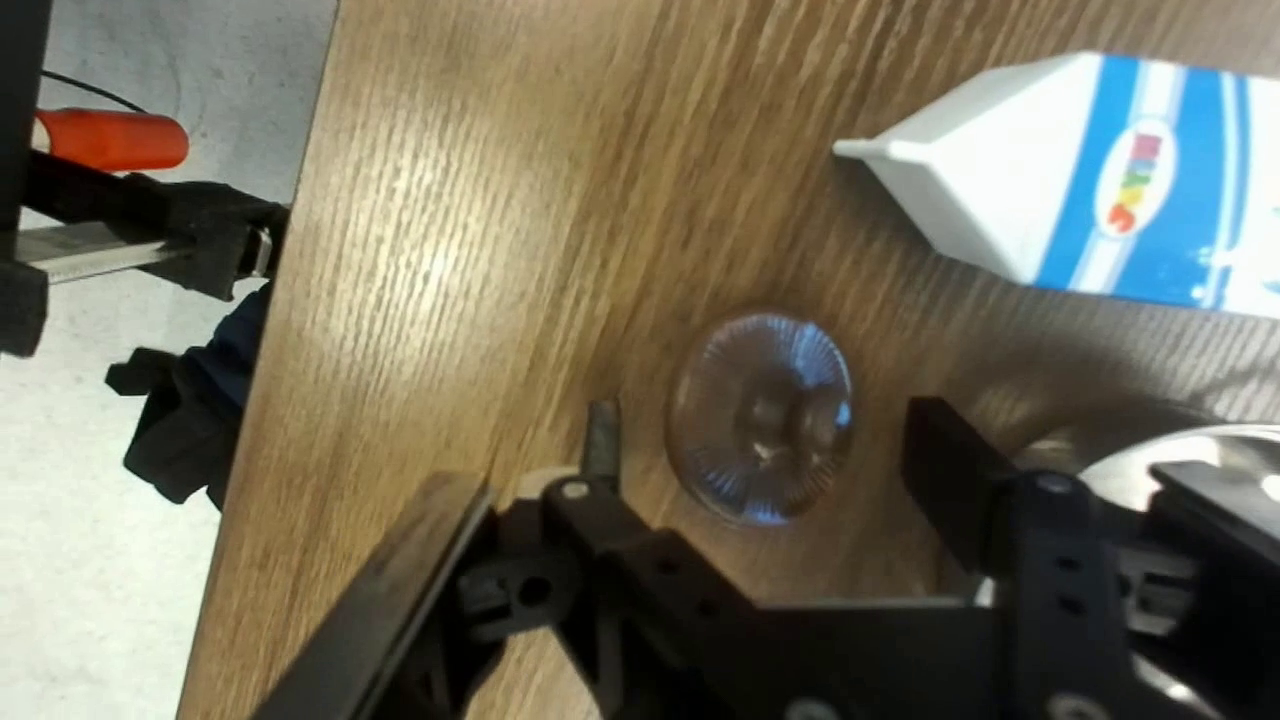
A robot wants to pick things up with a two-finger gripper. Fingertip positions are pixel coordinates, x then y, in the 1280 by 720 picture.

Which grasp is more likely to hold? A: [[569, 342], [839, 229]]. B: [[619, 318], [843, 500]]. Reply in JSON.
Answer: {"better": "B", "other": "slips"}

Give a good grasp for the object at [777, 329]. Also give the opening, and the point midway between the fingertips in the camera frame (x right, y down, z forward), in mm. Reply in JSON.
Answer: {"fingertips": [[620, 448], [880, 341]], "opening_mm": 66, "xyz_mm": [25, 8, 172]}

